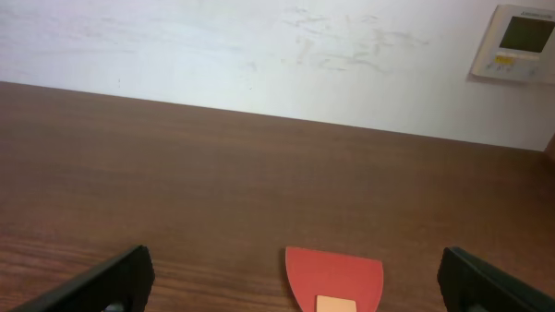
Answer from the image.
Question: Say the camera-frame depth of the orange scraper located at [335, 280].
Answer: About 279 mm.

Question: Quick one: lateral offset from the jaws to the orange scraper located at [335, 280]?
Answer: Right: 39 mm.

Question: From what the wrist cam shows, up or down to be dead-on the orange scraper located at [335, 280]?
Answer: Down.

